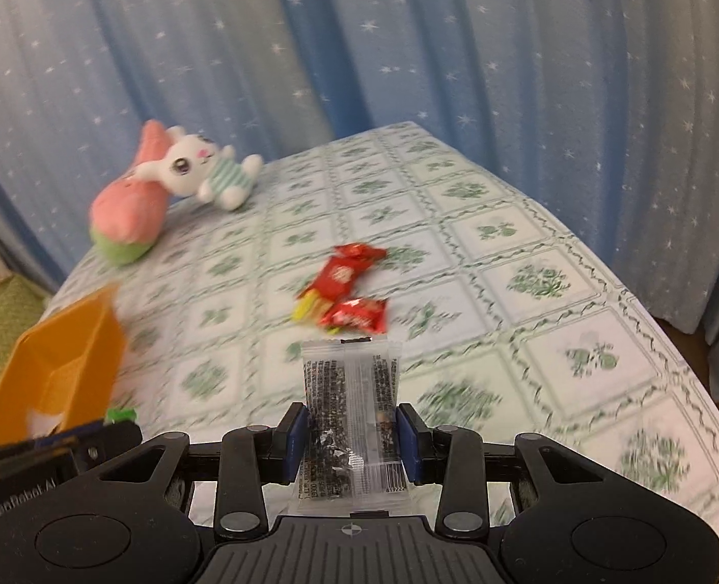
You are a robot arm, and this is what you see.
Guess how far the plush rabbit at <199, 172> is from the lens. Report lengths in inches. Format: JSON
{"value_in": 21.2}
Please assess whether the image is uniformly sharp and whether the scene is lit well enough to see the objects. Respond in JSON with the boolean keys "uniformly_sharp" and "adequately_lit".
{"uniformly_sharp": false, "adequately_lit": true}
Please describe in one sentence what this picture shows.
A black gripper holds a transparent packet with dark contents above a surface covered by a green-and-white floral cloth, on which red-wrapped items, plush toys and an orange-yellow container rest before blue curtains.
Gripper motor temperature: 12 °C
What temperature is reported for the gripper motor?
The reported gripper motor temperature is 12 °C.
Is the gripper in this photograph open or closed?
The gripper is closed around a transparent packet, with its two fingers held apart by the packet's width.
